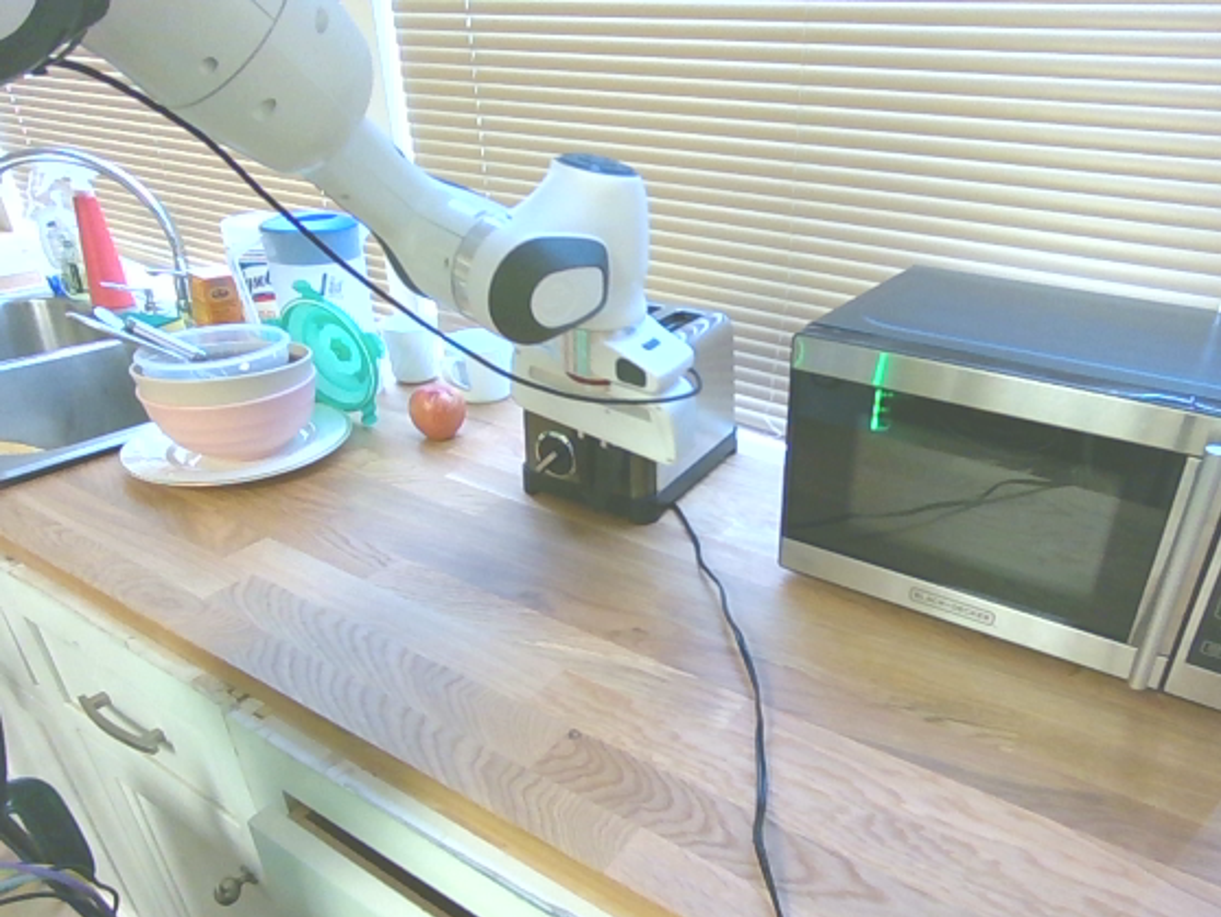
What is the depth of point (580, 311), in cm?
67.5
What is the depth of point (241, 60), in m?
0.44
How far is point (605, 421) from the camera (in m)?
0.81
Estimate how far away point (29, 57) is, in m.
0.33
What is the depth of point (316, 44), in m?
0.45
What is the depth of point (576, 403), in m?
0.82
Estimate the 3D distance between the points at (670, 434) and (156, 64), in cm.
44.4
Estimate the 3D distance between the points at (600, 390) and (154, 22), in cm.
43.9
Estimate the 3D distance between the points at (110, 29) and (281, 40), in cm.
7.3
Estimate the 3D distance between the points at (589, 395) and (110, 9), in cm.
46.0
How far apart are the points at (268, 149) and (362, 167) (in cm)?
14.9
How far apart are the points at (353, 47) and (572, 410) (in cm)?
38.8
